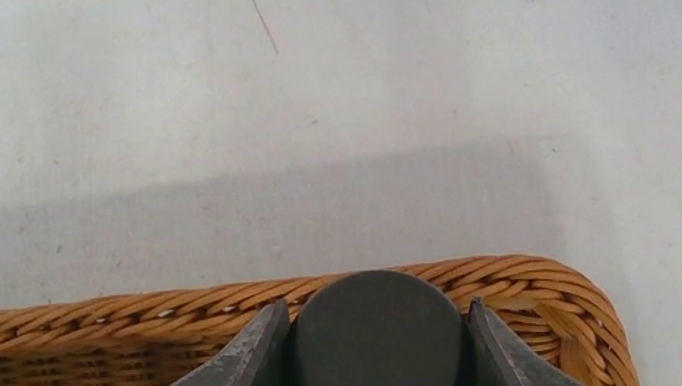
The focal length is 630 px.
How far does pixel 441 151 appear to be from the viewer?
298 mm

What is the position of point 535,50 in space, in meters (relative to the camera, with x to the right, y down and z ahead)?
(0.092, -0.067, 0.298)

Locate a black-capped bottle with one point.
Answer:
(377, 377)

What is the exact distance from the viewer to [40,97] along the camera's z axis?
0.358 m

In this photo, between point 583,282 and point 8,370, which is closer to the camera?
point 583,282

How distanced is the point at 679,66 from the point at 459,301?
0.158 metres

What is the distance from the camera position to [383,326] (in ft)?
0.382

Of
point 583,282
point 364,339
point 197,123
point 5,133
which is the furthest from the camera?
point 5,133

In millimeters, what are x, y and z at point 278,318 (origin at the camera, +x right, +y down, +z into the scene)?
(-13, 26, 130)

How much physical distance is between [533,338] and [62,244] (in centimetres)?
24.1

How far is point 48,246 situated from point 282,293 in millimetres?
164

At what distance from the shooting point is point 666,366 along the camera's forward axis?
253 millimetres

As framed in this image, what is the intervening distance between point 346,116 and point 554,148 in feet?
0.328

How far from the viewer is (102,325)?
25.4cm

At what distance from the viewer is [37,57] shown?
0.364 metres

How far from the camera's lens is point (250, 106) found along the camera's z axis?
32.7 cm

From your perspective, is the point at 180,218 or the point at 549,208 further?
the point at 180,218

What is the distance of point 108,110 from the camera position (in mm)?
346

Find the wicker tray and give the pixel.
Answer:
[551,290]
